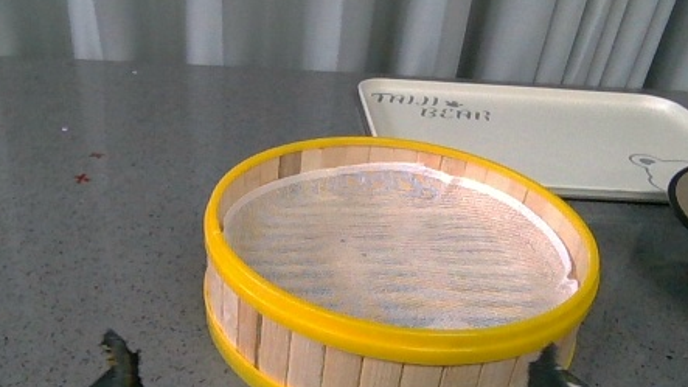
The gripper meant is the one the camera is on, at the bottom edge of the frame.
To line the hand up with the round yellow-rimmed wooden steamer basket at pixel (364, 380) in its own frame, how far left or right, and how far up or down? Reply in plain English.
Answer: Shift 3.3cm right and 12.1cm down.
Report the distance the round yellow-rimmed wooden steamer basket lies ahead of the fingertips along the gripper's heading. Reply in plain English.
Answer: Around 13.6cm forward.
